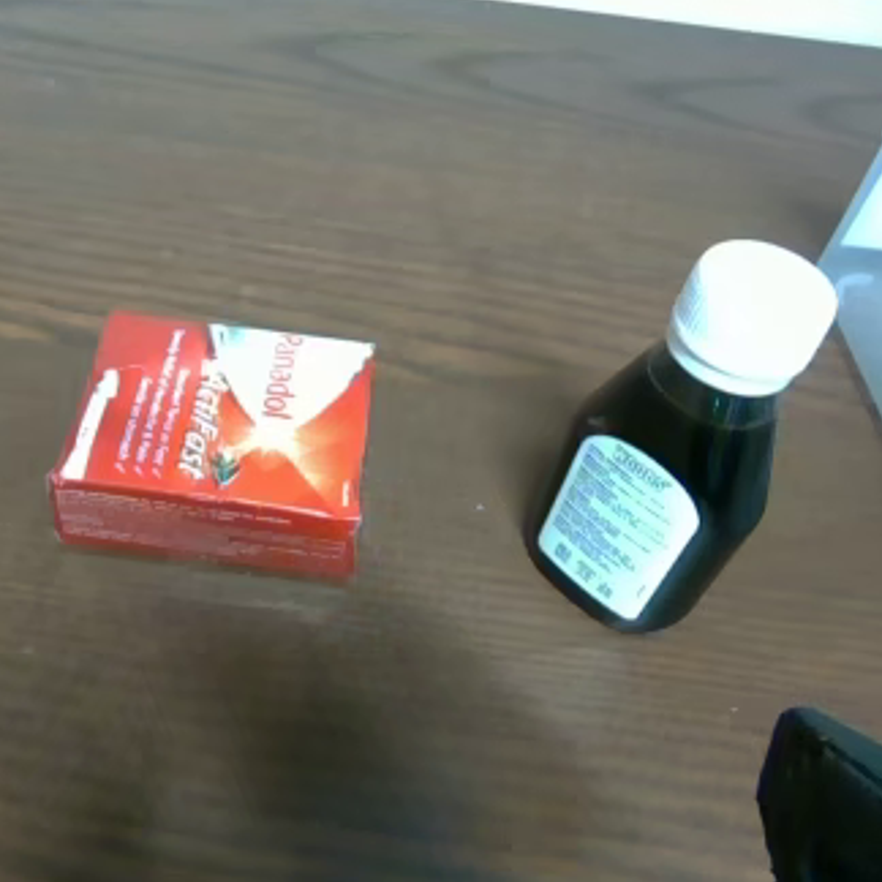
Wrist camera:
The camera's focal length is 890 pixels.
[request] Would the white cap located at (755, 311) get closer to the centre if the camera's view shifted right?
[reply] Yes
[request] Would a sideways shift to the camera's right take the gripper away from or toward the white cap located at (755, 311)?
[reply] Toward
